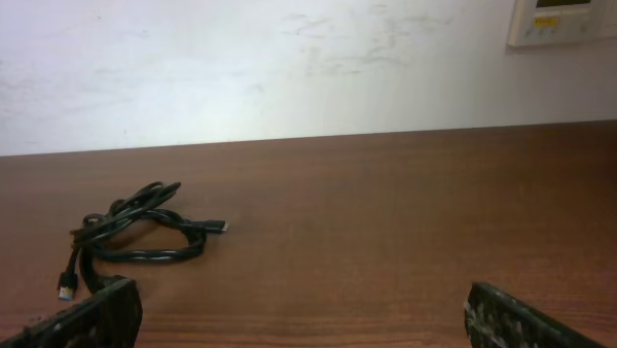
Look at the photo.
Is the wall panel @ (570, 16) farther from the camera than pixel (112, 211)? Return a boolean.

True

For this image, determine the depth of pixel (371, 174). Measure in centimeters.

49.7

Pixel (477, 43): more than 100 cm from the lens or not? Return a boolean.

False

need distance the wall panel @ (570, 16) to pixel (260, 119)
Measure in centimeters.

52.9

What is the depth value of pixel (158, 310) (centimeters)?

30.5

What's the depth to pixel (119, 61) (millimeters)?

566

